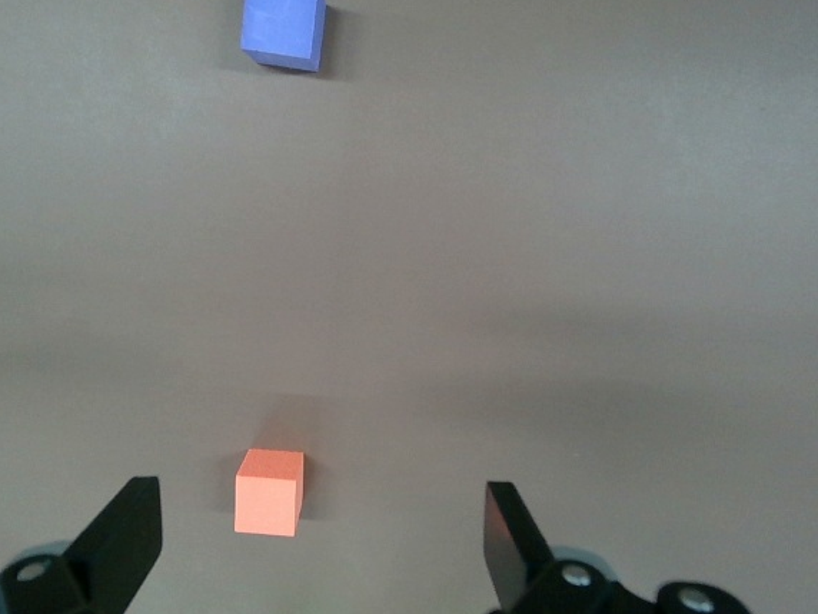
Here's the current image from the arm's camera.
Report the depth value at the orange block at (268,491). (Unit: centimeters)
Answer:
Around 54.4 centimeters
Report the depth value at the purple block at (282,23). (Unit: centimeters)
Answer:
Around 45.3 centimeters
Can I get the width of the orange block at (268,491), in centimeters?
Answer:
Around 6.6 centimeters
